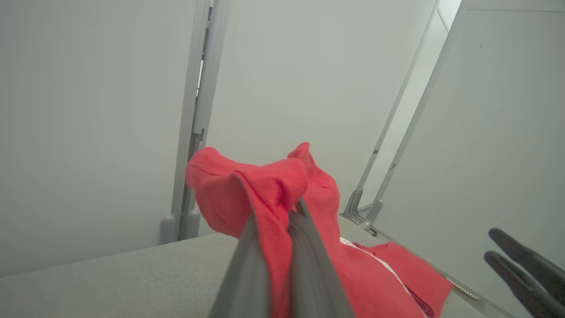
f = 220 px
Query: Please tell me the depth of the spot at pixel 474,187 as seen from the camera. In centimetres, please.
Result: 70.6cm
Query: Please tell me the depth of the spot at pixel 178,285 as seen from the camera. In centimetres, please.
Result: 26.3cm
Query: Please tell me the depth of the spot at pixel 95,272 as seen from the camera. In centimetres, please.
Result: 25.0cm
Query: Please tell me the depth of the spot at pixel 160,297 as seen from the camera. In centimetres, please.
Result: 24.2cm
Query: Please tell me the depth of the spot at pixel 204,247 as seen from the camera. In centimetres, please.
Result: 33.6cm
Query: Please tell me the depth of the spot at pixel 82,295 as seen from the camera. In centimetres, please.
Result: 22.1cm
